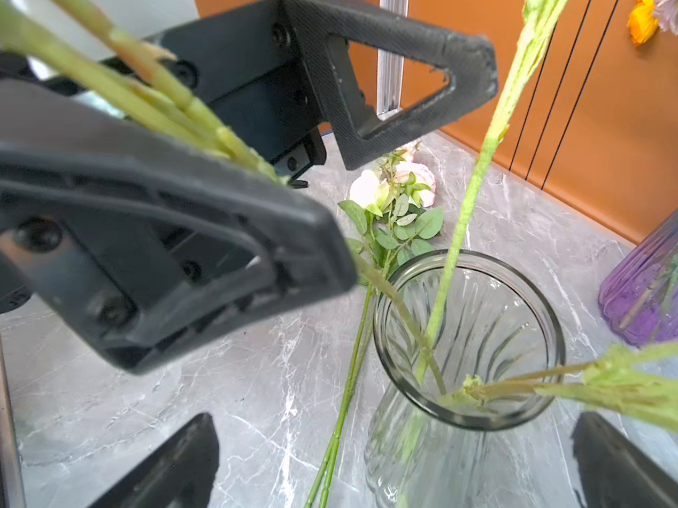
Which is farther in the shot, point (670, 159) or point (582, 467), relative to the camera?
point (670, 159)

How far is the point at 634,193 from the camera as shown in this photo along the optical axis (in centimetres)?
49.2

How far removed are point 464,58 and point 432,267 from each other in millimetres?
131

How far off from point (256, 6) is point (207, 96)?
0.115ft

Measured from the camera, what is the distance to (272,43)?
0.130 metres

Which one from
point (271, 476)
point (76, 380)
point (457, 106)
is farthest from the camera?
point (76, 380)

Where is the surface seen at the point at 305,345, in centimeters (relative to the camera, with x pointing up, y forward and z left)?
(-9.5, 42.5, 3.3)

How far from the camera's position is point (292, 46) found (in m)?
0.135

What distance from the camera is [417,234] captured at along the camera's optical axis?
496mm

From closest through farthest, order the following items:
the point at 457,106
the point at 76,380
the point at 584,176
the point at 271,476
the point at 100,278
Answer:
the point at 100,278, the point at 457,106, the point at 271,476, the point at 76,380, the point at 584,176

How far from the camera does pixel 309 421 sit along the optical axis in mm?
372

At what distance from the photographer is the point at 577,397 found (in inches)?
5.07

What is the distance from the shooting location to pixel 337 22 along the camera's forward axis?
11.8 centimetres

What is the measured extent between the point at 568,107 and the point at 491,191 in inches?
6.90

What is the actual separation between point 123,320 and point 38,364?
1.430 ft

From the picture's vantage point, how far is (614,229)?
53.9cm

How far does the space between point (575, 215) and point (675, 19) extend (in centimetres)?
30.6

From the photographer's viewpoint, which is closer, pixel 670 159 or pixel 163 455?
pixel 163 455

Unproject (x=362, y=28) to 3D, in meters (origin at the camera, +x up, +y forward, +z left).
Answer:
(0.070, 0.113, -0.008)

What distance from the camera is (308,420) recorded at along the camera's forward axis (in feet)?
1.226

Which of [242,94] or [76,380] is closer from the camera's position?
[242,94]

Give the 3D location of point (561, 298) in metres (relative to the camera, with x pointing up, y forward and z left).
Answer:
(-0.056, 0.442, -0.296)

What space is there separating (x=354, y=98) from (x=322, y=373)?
0.316 m
